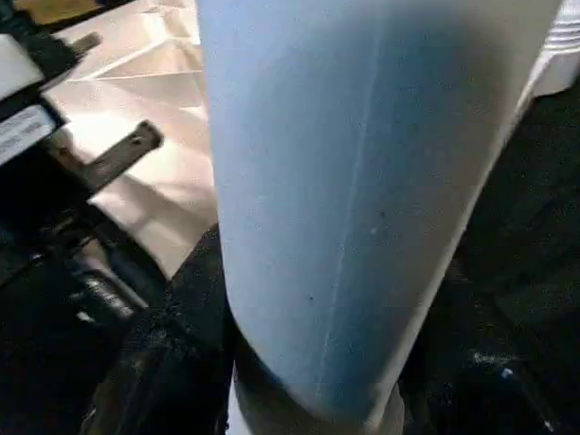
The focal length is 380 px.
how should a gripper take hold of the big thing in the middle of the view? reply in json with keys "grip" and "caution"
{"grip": "close on it from both sides, across its narrower width", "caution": "squeeze gently at first, since it may be thin or slippery"}

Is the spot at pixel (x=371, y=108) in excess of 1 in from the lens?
Yes.

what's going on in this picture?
a close-up of a smooth, pale bluish-white object with a faint seam down it, with dark gripper-like parts around it and some crumpled pale material and dark hardware behind on the left.

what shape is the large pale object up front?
long and rounded, narrowing toward the bottom

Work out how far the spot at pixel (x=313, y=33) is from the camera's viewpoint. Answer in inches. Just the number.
1.5

